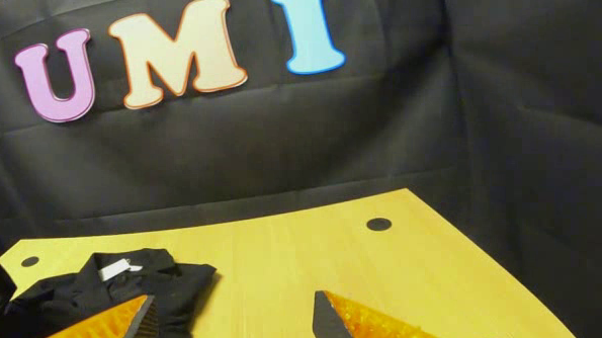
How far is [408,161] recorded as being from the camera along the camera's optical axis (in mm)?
1031

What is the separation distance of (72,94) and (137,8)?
0.35m

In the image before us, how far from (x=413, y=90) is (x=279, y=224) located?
2.078 ft

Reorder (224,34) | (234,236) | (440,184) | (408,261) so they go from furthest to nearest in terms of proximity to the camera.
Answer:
1. (440,184)
2. (224,34)
3. (234,236)
4. (408,261)

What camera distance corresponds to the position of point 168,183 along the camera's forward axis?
930 mm

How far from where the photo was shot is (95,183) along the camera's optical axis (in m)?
0.88

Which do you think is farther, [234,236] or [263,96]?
[263,96]

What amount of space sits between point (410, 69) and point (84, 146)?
1031 mm

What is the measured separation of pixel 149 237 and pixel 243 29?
0.68 m

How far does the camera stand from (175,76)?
86.2 cm

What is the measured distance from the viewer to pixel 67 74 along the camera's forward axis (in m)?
0.77

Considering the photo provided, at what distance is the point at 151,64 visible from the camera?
836 millimetres

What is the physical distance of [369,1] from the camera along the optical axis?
874 mm

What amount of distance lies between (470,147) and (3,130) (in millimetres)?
1536

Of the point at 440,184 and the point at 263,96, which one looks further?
the point at 440,184

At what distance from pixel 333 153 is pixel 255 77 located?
1.097 ft

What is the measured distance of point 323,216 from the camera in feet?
2.45

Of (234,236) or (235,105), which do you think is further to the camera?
(235,105)

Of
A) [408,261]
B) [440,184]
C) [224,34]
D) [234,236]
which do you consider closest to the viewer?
[408,261]

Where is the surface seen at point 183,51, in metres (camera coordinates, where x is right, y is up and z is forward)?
(-0.314, 0.384, 0.847)

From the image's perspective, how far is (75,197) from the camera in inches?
34.54

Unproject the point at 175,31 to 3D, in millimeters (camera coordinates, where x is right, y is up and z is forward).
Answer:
(-335, 451, 831)

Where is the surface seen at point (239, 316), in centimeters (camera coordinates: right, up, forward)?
(-7.9, -24.1, 43.4)
